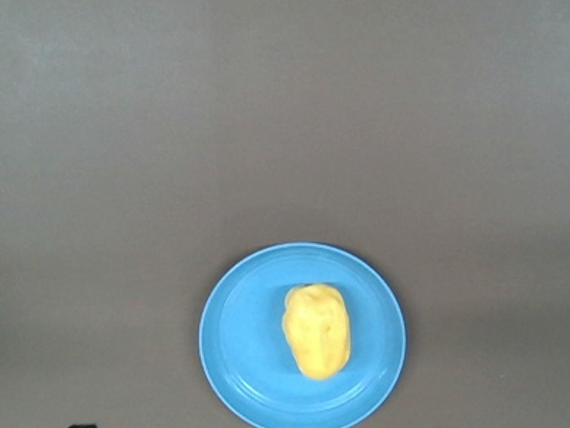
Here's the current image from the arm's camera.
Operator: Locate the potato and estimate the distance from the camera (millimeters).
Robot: [317, 329], 504 mm
